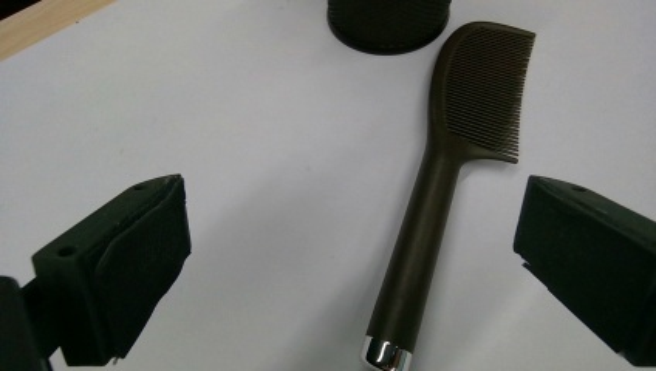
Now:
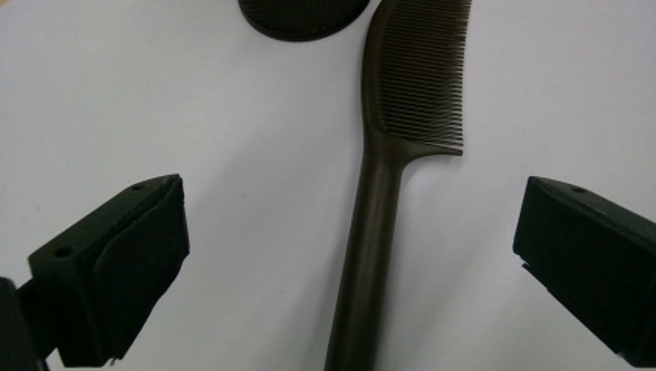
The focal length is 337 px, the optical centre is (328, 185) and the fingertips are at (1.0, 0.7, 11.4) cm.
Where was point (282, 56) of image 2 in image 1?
[360, 66]
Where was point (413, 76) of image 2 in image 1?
[477, 93]
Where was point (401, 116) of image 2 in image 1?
[463, 123]
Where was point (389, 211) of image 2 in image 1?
[444, 203]
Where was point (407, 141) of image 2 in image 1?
[467, 141]
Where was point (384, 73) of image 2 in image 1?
[451, 87]
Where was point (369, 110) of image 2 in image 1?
[434, 113]
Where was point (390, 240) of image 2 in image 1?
[441, 233]
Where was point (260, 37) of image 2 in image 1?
[343, 48]
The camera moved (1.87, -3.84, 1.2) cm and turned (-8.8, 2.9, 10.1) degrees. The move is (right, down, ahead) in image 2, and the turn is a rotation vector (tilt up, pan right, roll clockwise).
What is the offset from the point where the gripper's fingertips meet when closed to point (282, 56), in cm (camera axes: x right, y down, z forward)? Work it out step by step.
Same point in image 1: (360, 66)
Lens distortion: small
Without the rotation = (360, 66) rotated by (8.8, -2.9, -10.1) degrees = (317, 2)
Shift in y = 2 - 56 = -54 px
Pixels from centre = 2 - 185 = -183 px
Depth = (focal length * move down - pixels from centre * move ahead) / shift = (337 * (-3.84) - (-183) * 1.2) / (-54) = (-1294.08 - (-219.6)) / (-54) = -1074.48 / (-54) = 19.9 cm
Right of the camera = (x - centre x) * depth / focal length = (282 - 328) * 19.9 / 337 = -2.7 cm
Down from the camera = (y - centre y) * depth / focal length = (56 - 185) * 19.9 / 337 = -7.6 cm
Offset = (right, down, depth) - fingertips = (-2.7, -7.6, 19.9) - (1.0, 0.7, 11.4) = (-3.7, -8.3, 8.5) cm
If I closed now, would that point be between the fingertips? no
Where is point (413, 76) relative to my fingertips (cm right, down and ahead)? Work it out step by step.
Same point in image 1: (477, 93)
Lens distortion: small
Without the rotation = (477, 93) rotated by (8.8, -2.9, -10.1) degrees = (442, 12)
Shift in y = 12 - 76 = -64 px
Pixels from centre = 12 - 185 = -173 px
Depth = (focal length * move down - pixels from centre * move ahead) / shift = (337 * (-3.84) - (-173) * 1.2) / (-64) = (-1294.08 - (-207.6)) / (-64) = -1086.48 / (-64) = 17.0 cm
Right of the camera = (x - centre x) * depth / focal length = (413 - 328) * 17.0 / 337 = 4.3 cm
Down from the camera = (y - centre y) * depth / focal length = (76 - 185) * 17.0 / 337 = -5.5 cm
Offset = (right, down, depth) - fingertips = (4.3, -5.5, 17.0) - (1.0, 0.7, 11.4) = (3.3, -6.2, 5.6) cm
If I closed now, would that point be between the fingertips? no
